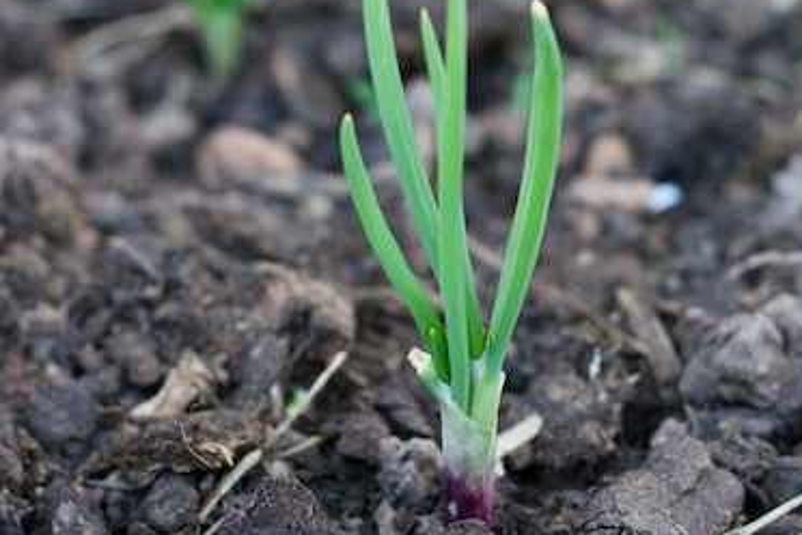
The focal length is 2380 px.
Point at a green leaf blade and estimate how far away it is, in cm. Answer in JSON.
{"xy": [529, 190], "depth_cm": 41.3}
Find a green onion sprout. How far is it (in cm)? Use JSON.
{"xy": [438, 199], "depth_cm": 44.3}
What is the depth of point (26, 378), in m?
0.500
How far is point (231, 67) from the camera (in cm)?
63.5
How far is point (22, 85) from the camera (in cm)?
61.9
